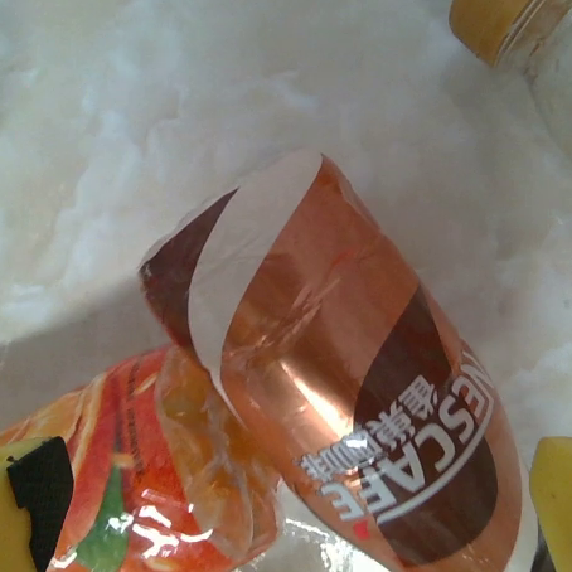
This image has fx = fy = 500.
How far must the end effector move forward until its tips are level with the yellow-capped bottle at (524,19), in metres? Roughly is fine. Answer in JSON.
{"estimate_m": 0.05}
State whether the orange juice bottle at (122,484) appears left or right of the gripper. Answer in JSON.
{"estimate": "left"}
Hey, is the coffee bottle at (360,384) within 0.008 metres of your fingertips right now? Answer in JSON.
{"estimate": false}
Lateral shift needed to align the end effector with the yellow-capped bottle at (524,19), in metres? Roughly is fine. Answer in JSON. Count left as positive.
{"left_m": -0.05}
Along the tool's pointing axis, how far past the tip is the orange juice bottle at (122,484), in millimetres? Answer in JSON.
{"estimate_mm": 9}
